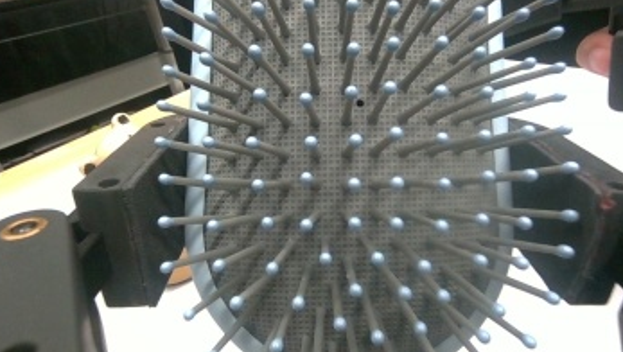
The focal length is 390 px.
The camera is separated from the light blue hairbrush @ <340, 173> by 8.8cm.
Relative to the camera, pixel <47, 94> sits at a depth of 150.6cm.
In this image, the depth of pixel <447, 175> is roughly 8.7cm.
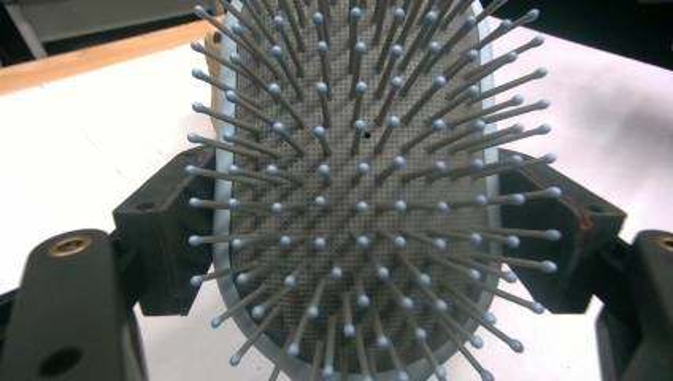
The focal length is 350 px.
The camera is separated from the hairbrush @ <357, 197> by 9.0cm.
Relative to the camera, pixel <96, 99> sits at a depth of 29.3cm.
In this image, the depth of pixel <356, 151> is roughly 8.9cm.
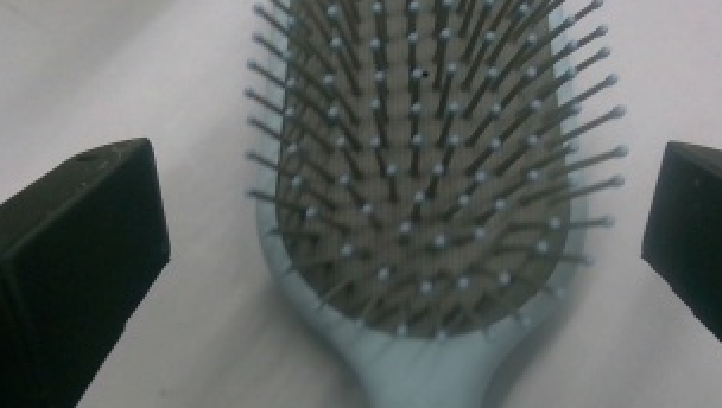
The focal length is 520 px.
The camera is separated from the light-blue paddle hairbrush @ <419, 179> by 8.7cm.
Relative to the camera, pixel <333, 145> sits at a depth of 9.0cm.
In this image, the depth of pixel <219, 117> is roughly 13.6cm.
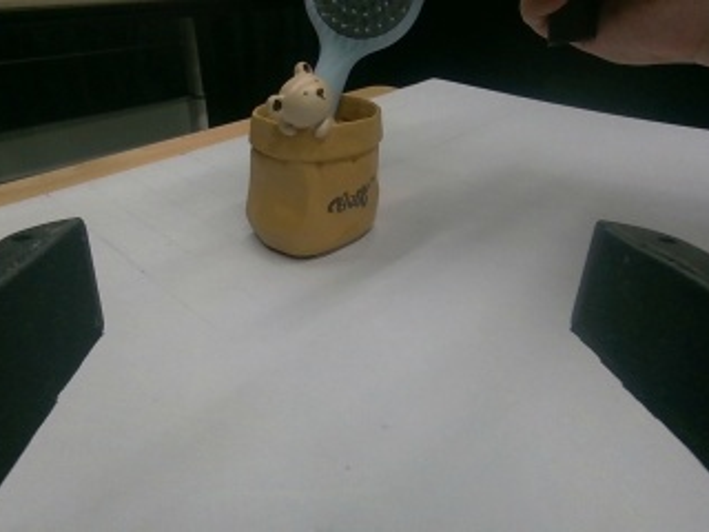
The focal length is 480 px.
The camera is separated from the holder @ <313, 193> by 26.3cm.
Relative to the camera, pixel <222, 80> sits at a depth of 185.4cm.
In this image, the depth of pixel <388, 322> is roughly 24.1cm.
